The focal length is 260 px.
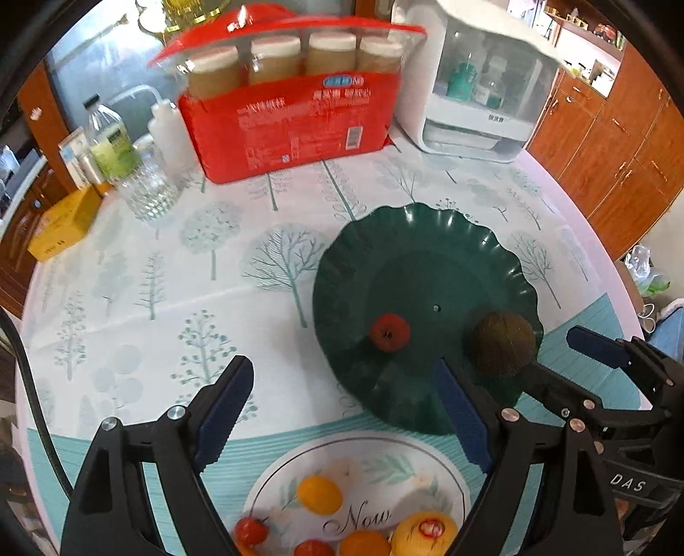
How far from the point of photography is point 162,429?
6.0 centimetres

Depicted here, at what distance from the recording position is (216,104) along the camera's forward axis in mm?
206

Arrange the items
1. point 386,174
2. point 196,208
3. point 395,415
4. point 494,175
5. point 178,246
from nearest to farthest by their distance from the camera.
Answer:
point 395,415, point 178,246, point 196,208, point 386,174, point 494,175

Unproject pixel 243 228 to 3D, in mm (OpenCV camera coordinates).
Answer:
(-115, -72, 290)

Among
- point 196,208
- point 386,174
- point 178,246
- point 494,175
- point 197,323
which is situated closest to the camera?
point 197,323

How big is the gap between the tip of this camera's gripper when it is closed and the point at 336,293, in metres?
0.108

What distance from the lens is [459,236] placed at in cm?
27.8

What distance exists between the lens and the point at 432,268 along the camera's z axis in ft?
0.873

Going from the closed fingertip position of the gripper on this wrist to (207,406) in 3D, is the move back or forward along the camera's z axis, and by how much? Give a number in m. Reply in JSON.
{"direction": "back", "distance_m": 0.055}

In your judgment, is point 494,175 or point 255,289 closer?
point 255,289

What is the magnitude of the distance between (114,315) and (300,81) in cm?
34.5

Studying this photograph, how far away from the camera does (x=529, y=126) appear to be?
30.5 centimetres

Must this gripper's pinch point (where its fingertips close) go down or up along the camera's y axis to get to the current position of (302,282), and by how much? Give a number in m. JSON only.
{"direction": "up", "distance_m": 0.042}

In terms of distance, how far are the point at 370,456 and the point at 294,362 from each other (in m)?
0.106

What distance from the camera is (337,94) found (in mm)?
252

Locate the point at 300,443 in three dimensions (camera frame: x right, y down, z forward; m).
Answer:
(-0.033, 0.127, 0.189)

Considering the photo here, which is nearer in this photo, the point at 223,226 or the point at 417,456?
the point at 417,456

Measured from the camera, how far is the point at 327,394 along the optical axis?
21.1cm

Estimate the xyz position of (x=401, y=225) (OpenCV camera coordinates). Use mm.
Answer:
(67, -71, 278)

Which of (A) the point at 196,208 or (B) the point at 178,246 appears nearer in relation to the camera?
(B) the point at 178,246

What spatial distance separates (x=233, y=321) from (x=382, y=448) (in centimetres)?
17.8

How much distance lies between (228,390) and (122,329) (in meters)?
0.246

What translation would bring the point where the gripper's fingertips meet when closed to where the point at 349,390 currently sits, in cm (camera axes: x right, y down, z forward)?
(0.7, 4.2, 5.8)

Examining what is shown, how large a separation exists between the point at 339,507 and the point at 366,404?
0.089 metres

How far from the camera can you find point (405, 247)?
272mm

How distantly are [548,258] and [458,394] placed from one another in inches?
13.68

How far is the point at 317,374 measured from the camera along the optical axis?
0.716 ft
